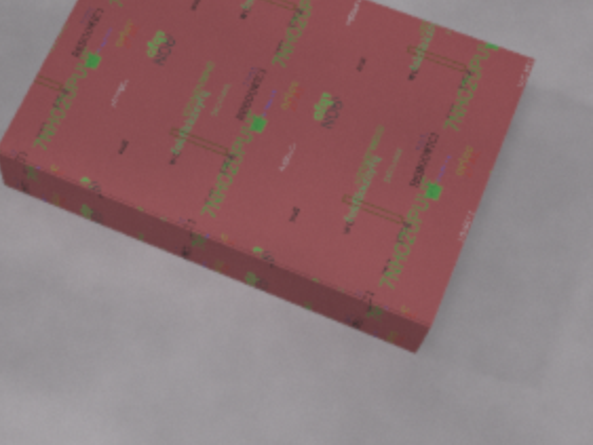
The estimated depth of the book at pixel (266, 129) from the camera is 58.1 centimetres.
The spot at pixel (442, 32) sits 60.8 centimetres from the camera.
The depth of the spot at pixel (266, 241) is 56.1 centimetres.
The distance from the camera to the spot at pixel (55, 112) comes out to 57.6 centimetres.
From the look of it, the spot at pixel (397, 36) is 60.5 centimetres from the camera.
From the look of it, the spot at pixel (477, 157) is 58.5 centimetres from the camera.
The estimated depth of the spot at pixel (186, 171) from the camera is 57.0 centimetres.
